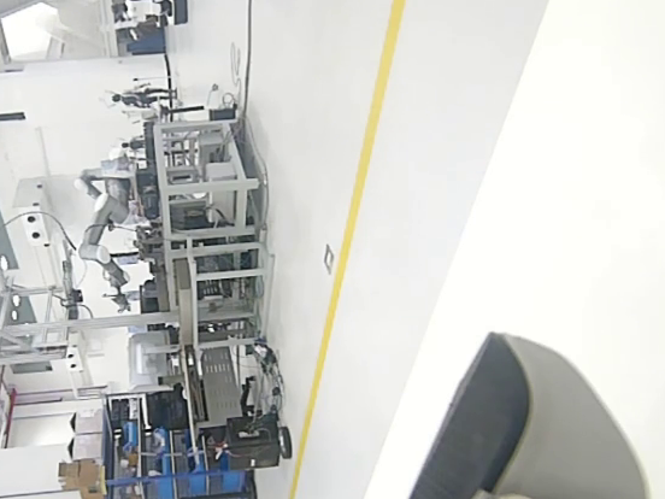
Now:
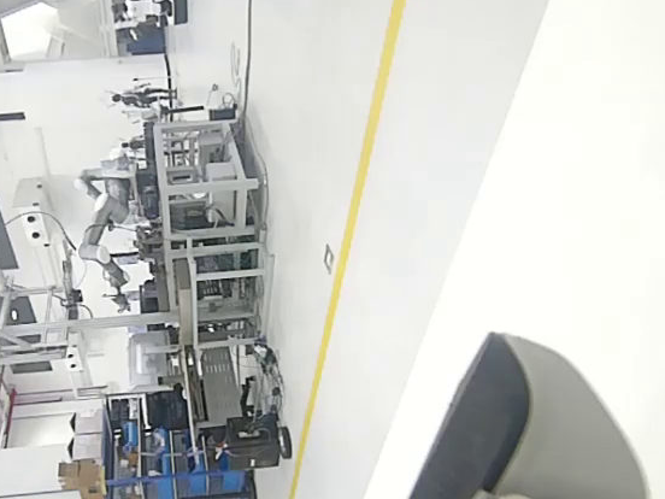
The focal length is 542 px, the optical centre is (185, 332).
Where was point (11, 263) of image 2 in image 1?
[11, 263]
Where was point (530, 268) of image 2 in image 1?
[530, 268]
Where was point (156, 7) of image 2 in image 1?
[155, 7]
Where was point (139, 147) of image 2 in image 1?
[139, 147]
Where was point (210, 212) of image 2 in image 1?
[210, 212]
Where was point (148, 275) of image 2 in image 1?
[148, 275]
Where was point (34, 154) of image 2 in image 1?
[34, 154]
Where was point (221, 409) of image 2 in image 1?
[221, 409]
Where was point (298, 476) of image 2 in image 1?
[298, 476]
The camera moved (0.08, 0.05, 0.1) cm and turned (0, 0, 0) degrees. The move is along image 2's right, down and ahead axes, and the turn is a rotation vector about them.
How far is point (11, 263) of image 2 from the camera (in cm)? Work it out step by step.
Same point in image 1: (11, 263)
Lens distortion: small
With the camera's turn undone = (11, 263) rotated by (0, 0, 0) degrees = (11, 263)
Parallax in x = 11 - 11 = 0 px, too small to triangulate
Depth by eye: about 727.0 cm
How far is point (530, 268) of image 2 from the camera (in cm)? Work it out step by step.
Same point in image 1: (530, 268)
Lens distortion: small
With the camera's turn undone = (530, 268) rotated by (0, 0, 0) degrees = (530, 268)
Parallax in x = 530 - 530 = 0 px, too small to triangulate
Depth by eye: about 34.1 cm
